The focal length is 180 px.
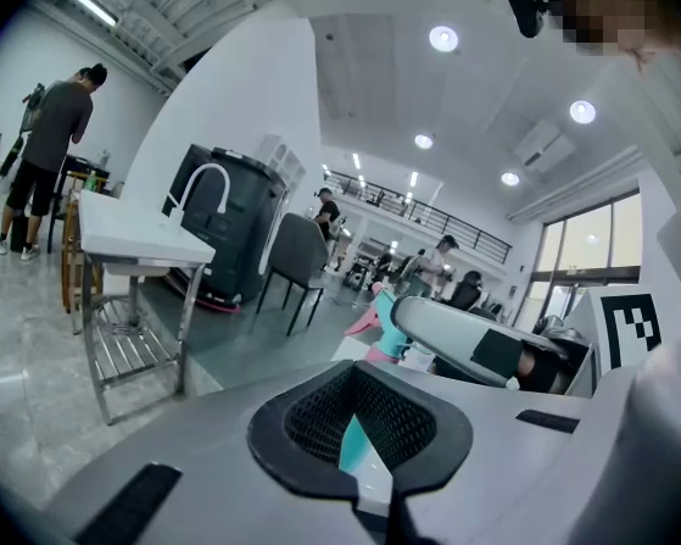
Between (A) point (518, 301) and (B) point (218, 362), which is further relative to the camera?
(A) point (518, 301)

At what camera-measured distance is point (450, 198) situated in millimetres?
5403

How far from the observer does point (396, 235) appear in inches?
226.94

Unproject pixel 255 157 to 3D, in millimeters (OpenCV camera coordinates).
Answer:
(-1173, -1552, 2168)

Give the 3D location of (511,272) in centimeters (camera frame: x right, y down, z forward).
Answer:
(529.5, 0.7, 446.6)

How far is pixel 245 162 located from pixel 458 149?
624.2 cm

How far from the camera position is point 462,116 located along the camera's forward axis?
3435 millimetres

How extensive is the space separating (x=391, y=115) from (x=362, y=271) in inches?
195.05

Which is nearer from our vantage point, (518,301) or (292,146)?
(292,146)

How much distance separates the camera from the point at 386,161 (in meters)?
5.838

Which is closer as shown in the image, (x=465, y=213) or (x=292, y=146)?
(x=292, y=146)

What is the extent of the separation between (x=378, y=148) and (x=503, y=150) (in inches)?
159.09

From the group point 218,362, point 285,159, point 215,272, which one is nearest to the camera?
point 218,362

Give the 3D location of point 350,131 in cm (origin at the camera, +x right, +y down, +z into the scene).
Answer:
(29.8, -506.9, 565.6)

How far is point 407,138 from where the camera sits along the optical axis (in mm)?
4959

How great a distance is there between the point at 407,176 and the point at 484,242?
347.6 centimetres

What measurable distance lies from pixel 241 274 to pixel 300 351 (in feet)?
2.146

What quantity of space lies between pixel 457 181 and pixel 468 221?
143.4cm

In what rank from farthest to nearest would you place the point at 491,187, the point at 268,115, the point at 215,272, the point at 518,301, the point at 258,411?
the point at 491,187 > the point at 518,301 > the point at 268,115 > the point at 215,272 > the point at 258,411

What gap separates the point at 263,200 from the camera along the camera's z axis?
3.728 ft

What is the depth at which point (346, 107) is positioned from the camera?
191.14 inches

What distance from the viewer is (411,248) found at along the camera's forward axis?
223.02 inches

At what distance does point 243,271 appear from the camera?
3.936ft
